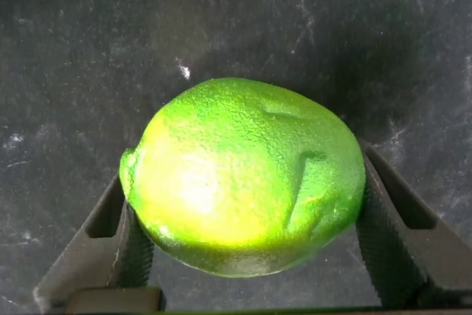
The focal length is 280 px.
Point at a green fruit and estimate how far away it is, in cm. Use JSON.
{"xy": [242, 169], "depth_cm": 6.7}
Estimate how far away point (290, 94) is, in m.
0.082
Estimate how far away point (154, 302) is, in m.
0.061
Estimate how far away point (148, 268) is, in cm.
9.2
